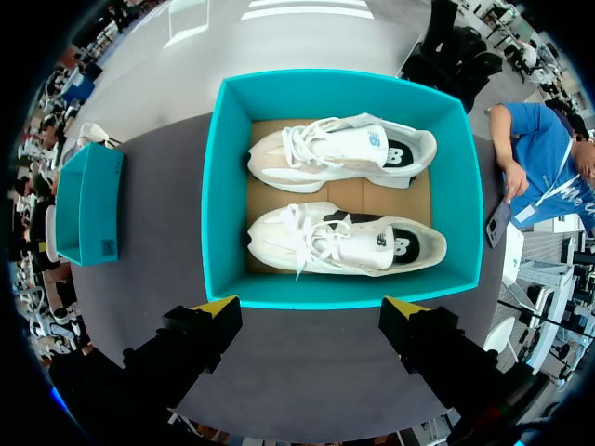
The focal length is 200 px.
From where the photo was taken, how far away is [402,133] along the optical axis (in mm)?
256

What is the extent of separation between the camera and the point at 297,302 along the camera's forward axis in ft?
0.672

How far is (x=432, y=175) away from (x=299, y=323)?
38.7 cm

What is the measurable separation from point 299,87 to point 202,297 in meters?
0.418

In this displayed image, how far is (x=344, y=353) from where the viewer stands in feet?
1.125

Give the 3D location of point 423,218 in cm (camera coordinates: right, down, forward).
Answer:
(21.8, -1.9, 33.6)

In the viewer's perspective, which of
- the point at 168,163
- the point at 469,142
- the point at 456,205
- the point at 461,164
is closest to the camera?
the point at 469,142

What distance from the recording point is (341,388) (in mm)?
344

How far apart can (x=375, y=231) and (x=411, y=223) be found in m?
0.063

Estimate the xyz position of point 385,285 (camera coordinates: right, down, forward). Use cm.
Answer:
(10.1, 7.8, 24.6)

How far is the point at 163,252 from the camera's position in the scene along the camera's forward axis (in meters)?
0.336

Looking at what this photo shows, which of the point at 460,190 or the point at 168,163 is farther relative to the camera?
the point at 168,163

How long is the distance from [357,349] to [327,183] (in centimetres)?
33.8

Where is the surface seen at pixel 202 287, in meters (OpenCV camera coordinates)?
(-0.220, 0.119, 0.338)

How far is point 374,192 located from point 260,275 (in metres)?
0.243

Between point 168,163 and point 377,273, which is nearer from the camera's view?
point 377,273

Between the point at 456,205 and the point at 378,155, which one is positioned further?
the point at 456,205

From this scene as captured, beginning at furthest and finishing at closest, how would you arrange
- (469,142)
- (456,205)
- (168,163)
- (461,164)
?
(168,163)
(456,205)
(461,164)
(469,142)

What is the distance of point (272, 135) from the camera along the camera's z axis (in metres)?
0.266

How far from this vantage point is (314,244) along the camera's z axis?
9.86 inches

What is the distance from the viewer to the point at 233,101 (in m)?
0.231

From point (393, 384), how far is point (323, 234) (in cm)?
44.4

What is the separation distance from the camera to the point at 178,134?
33.2cm
